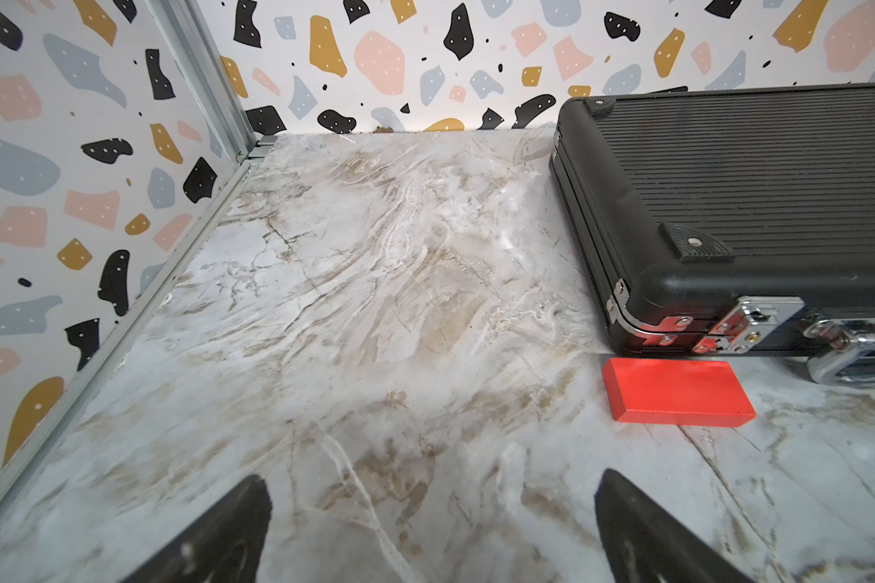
1. How far forward along the gripper's pointing direction does the ribbed black case at 770,174 sit relative to the gripper's fingertips?
142 mm
2. Please tell me how far I should go up or down in the tool frame to center on the ribbed black case at 770,174.
up 64 mm
3. Give the lateral move that would center the gripper on the ribbed black case at 770,174.
right 199 mm
